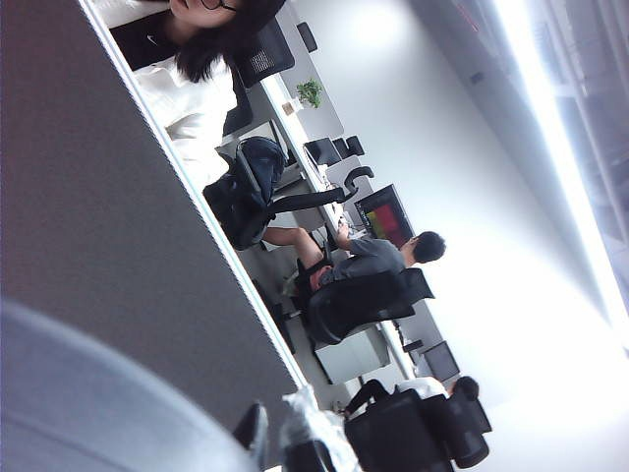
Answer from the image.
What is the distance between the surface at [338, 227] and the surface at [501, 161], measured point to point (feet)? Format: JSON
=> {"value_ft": 5.5}
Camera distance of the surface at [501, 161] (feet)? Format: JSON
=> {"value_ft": 13.0}
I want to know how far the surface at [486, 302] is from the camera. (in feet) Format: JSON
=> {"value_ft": 12.4}
